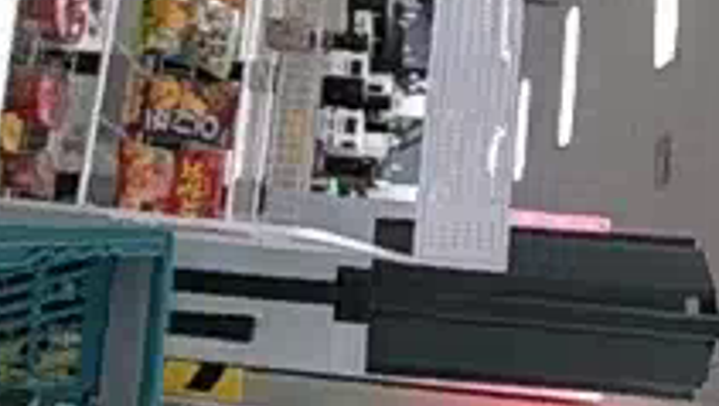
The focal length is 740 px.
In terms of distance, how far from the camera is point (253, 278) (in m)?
1.518

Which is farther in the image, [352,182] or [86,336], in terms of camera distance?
[352,182]

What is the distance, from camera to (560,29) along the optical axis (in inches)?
264.20

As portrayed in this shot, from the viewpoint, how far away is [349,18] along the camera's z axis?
312.74 inches

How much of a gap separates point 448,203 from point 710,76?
108.79 inches

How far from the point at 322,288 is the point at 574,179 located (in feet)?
15.093

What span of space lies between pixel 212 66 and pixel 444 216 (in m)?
0.596

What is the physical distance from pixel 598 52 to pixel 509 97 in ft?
14.303

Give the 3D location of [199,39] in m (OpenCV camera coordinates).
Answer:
(-0.347, -0.355, 1.584)

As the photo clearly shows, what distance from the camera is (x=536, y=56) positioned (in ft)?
24.061

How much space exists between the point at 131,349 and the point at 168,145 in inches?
43.42

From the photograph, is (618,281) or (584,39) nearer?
(618,281)

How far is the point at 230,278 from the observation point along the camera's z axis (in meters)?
1.522

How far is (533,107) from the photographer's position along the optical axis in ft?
23.828

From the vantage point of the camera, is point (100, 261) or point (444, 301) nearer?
point (100, 261)

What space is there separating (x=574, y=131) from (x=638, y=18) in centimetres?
126.7

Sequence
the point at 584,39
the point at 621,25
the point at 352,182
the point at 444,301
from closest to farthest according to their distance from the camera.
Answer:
the point at 444,301 < the point at 621,25 < the point at 584,39 < the point at 352,182

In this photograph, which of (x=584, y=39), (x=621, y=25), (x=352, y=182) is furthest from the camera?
(x=352, y=182)

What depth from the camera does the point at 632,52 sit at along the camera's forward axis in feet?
16.014

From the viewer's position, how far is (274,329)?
7.449 ft

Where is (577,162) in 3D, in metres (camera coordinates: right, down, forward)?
(1.670, -0.318, 5.704)

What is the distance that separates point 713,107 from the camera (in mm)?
3639

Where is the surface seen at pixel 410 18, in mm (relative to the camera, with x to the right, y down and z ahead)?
(550, -2006, 8009)
